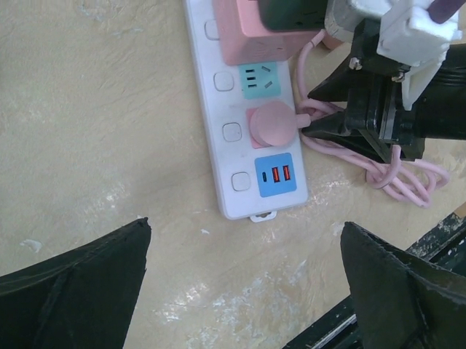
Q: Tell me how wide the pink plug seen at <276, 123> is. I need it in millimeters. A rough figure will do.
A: 39 mm.
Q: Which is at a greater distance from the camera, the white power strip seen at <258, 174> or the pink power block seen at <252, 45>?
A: The white power strip.
